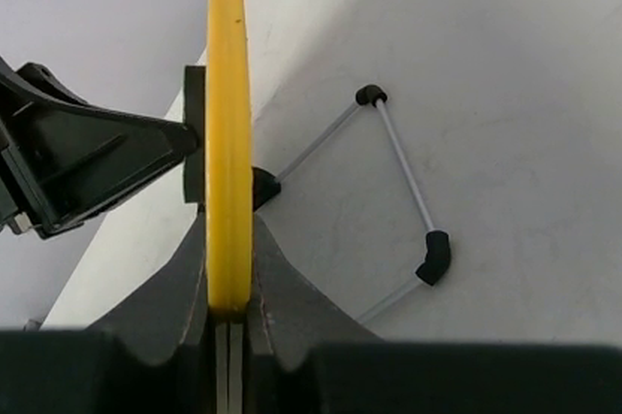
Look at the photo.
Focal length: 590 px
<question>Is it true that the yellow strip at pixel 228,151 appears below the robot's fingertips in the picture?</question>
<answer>No.</answer>
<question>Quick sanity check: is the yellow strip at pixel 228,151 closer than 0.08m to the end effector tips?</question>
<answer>Yes.</answer>
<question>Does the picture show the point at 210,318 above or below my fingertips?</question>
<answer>Below.</answer>
